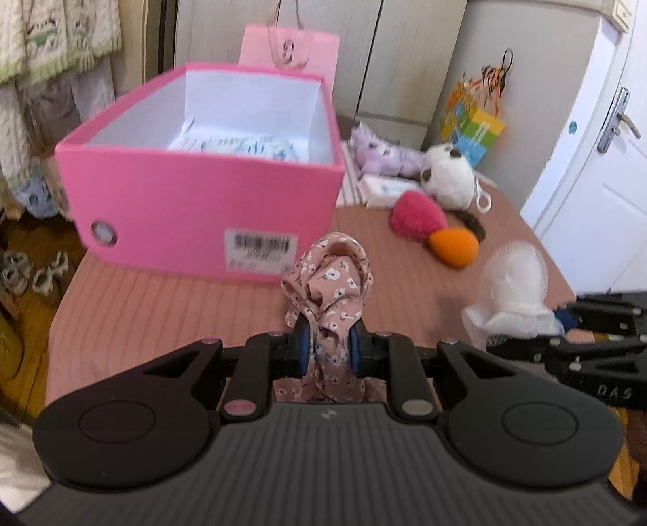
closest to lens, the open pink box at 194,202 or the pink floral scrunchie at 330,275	pink floral scrunchie
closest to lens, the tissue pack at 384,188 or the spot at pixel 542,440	spot at pixel 542,440
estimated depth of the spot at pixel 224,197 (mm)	171
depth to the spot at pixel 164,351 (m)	0.173
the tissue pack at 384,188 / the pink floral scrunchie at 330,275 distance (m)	0.228
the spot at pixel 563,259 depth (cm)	82.6
